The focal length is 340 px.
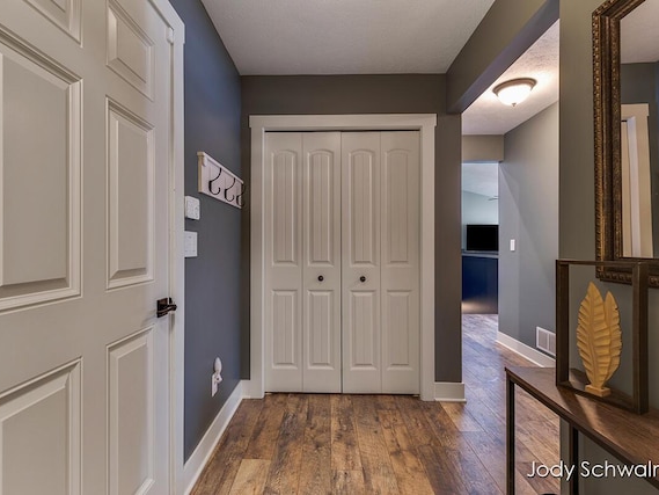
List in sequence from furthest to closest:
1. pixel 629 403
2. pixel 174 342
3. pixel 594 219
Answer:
pixel 174 342 → pixel 594 219 → pixel 629 403

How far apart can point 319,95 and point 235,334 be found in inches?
73.5

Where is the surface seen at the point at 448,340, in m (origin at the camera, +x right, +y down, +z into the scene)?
(0.88, 0.69, 2.60)

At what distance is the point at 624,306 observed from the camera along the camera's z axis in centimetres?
108

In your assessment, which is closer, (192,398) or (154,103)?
(154,103)

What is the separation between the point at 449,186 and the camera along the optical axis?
2.59 m

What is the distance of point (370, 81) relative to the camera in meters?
2.60

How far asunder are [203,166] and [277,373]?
1699 millimetres

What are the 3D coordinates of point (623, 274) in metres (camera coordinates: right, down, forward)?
(0.87, 0.08, 1.06)

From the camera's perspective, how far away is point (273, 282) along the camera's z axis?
8.75ft

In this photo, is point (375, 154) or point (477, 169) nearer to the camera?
point (375, 154)

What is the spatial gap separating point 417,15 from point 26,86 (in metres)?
1.91

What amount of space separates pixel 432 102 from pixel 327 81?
80 cm

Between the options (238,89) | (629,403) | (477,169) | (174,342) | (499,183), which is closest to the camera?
(629,403)

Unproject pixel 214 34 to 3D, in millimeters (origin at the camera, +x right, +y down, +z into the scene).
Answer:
(-675, -1251, 1996)

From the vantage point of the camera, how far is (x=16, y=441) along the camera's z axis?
0.70 meters

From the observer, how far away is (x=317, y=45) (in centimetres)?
220

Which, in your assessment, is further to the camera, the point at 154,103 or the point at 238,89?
the point at 238,89

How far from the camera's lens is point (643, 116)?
39.8 inches

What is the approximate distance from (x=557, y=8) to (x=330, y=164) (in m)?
1.57

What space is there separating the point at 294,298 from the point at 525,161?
2771mm

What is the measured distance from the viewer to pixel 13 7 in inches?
27.1

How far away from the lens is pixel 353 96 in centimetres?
260
